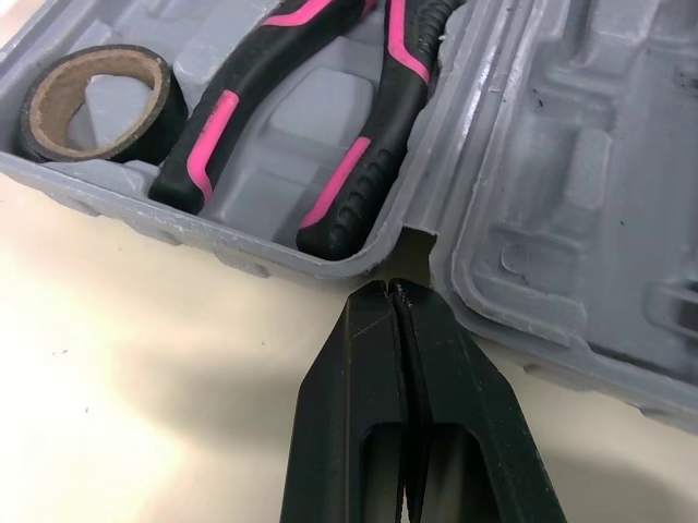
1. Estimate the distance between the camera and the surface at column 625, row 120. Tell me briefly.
11.1 centimeters from the camera.
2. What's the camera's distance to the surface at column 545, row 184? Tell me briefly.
Its depth is about 10.1 centimeters.
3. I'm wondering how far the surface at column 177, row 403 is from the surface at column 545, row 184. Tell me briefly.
About 10.2 centimeters.
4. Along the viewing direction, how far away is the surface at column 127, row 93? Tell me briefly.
It's 11.8 centimeters away.
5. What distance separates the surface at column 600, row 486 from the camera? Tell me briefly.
It's about 8.4 centimeters away.
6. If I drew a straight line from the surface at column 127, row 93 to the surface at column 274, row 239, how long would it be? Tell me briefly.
Somewhere around 6.3 centimeters.
